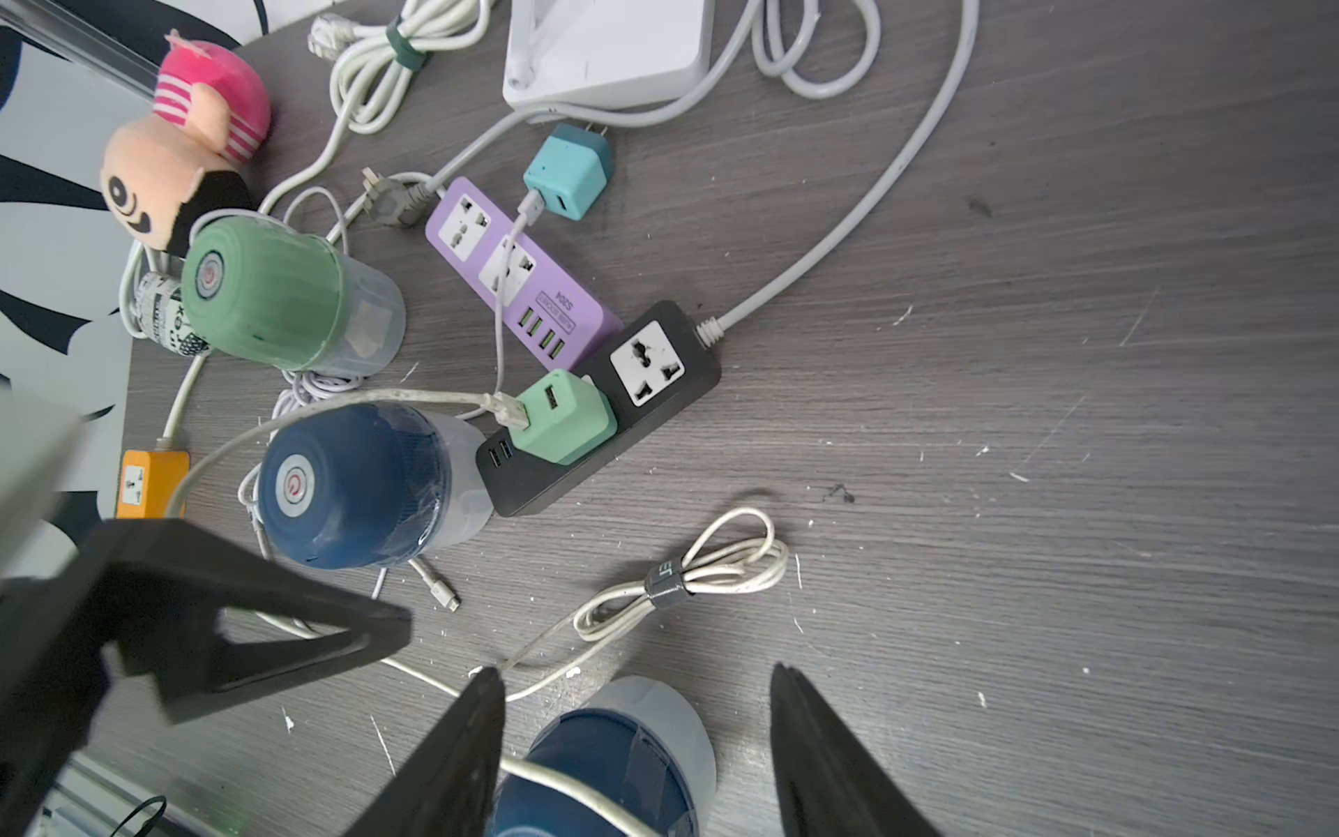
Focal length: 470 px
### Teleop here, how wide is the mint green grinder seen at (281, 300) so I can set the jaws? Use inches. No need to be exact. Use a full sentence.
The physical width of the mint green grinder seen at (281, 300) comes out to 3 inches.

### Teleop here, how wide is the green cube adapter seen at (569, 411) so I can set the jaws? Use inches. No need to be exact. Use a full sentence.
The physical width of the green cube adapter seen at (569, 411) comes out to 2 inches.

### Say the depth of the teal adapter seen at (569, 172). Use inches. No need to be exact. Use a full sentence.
Looking through the camera, the teal adapter seen at (569, 172) is about 11 inches away.

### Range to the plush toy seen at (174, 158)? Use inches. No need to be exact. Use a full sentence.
The depth of the plush toy seen at (174, 158) is 15 inches.

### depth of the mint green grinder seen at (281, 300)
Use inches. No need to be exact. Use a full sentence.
Along the camera's viewing axis, the mint green grinder seen at (281, 300) is 11 inches out.

